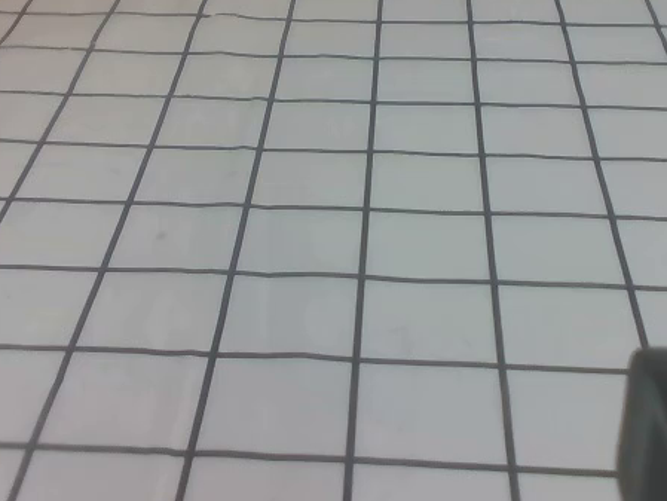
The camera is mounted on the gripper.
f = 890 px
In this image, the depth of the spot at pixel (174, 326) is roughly 0.29 metres.
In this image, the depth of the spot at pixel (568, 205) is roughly 0.33 metres.
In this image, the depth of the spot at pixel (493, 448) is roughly 0.25 metres.
